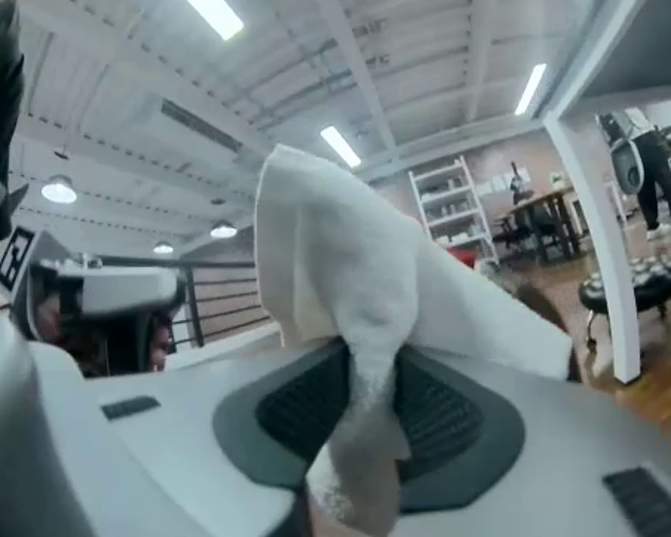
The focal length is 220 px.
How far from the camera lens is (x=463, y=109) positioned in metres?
2.838

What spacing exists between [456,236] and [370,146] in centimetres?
239.0

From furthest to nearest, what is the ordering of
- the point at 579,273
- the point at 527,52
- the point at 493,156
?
the point at 493,156 > the point at 527,52 > the point at 579,273

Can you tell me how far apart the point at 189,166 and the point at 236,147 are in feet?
3.928

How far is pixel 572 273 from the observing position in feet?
3.842

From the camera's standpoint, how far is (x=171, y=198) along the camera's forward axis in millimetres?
4261

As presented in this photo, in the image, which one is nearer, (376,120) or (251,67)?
(251,67)

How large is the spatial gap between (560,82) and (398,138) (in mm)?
4223

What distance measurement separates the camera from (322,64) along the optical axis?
1.976m

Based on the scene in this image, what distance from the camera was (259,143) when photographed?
118.07 inches

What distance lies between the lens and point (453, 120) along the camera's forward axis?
3.273m

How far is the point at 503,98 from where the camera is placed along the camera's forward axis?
251.0cm

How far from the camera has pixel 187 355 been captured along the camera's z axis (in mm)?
1911

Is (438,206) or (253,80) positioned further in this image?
(438,206)

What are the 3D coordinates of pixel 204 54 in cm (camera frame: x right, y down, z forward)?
(-149.1, -208.5, 155.6)

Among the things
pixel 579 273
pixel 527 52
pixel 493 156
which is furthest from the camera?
pixel 493 156

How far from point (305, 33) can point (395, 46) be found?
107.9 centimetres

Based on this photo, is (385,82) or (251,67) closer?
(251,67)

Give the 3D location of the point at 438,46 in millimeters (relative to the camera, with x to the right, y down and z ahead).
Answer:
(1173, -2689, 1716)

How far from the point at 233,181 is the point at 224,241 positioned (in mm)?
2013

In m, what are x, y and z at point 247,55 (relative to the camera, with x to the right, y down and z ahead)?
(-1.063, -2.178, 1.709)

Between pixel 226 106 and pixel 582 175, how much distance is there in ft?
11.373

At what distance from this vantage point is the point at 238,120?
260.0 cm
